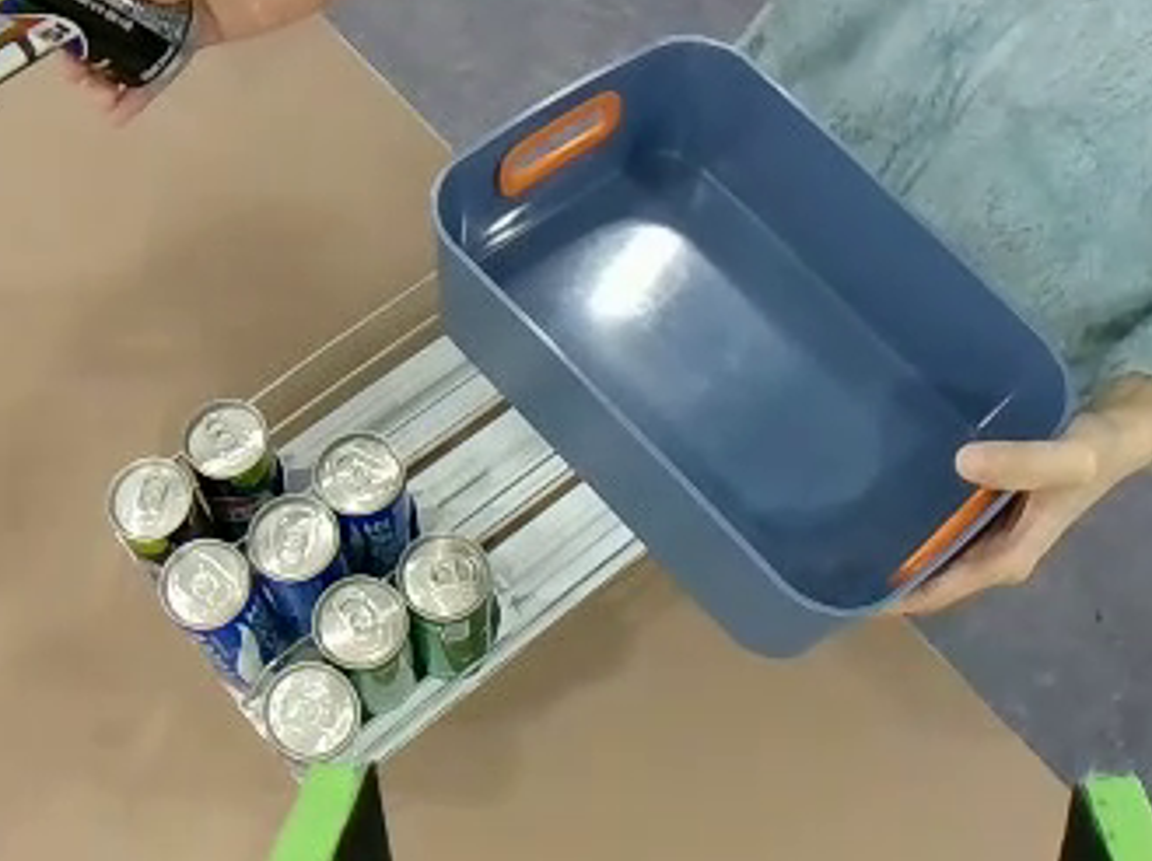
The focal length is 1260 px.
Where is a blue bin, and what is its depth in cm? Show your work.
Position in the image: (723, 323)
Opposite edges: (586, 478), (878, 186)
Span in pixels = √((878 − 586)² + (478 − 186)²) = 413 px
True span ≈ 20.7 cm
Distance = focal length × true span ÷ span in pixels = 1260 × 20.7 ÷ 413 = 63.2 cm
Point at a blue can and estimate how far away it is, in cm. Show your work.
Position in the image: (295, 533)
Opposite edges: (260, 585), (339, 540)
Span in pixels = √((339 − 260)² + (585 − 540)²) = 91 px
True span ≈ 5.0 cm
Distance = focal length × true span ÷ span in pixels = 1260 × 5.0 ÷ 91 = 69.2 cm
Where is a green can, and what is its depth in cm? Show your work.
Position in the image: (449, 596)
Opposite edges: (410, 615), (495, 594)
Span in pixels = √((495 − 410)² + (615 − 594)²) = 88 px
True span ≈ 4.8 cm
Distance = focal length × true span ÷ span in pixels = 1260 × 4.8 ÷ 88 = 68.7 cm
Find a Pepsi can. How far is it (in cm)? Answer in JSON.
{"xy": [208, 593], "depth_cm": 64.4}
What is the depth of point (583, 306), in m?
0.65
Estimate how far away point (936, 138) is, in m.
0.73
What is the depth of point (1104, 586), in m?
1.89
